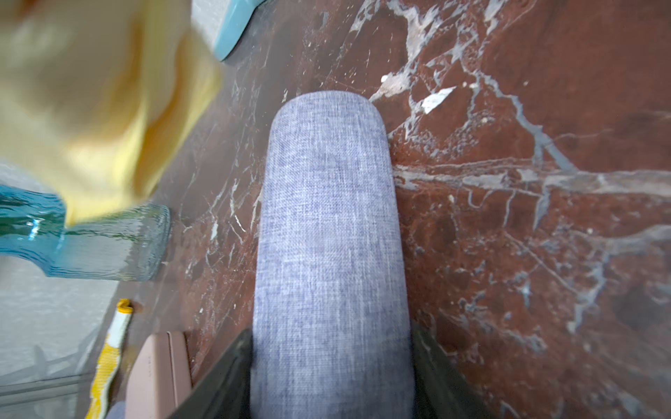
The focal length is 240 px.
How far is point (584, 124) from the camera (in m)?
0.083
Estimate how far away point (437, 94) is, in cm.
12.4
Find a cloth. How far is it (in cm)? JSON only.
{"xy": [332, 364], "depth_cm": 7.6}
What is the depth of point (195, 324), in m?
0.239
